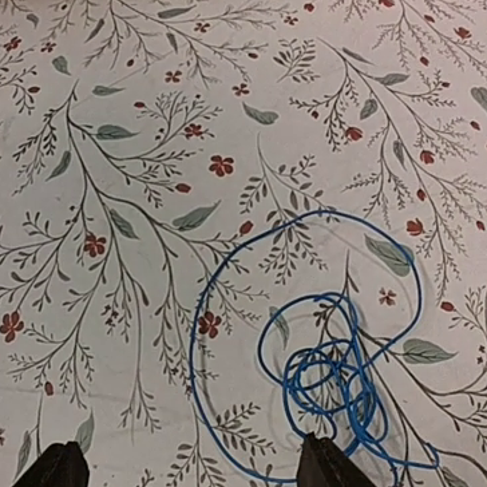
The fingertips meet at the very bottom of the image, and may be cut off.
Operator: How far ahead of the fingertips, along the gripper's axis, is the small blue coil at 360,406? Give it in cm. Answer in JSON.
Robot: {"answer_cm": 9.2}
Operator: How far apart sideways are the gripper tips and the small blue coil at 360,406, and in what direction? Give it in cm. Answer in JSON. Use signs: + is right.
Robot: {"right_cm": 9.3}
